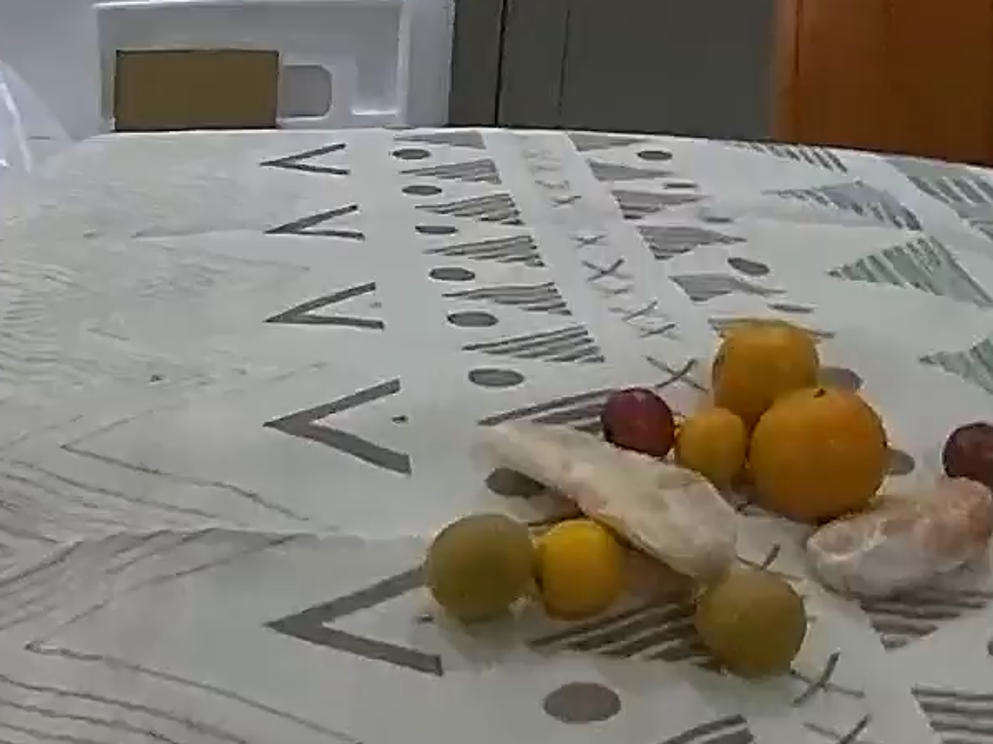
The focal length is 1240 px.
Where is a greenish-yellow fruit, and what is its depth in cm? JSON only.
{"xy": [485, 555], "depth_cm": 31.1}
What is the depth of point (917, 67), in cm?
85.4
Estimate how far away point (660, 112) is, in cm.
183.6
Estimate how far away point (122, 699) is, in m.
0.281
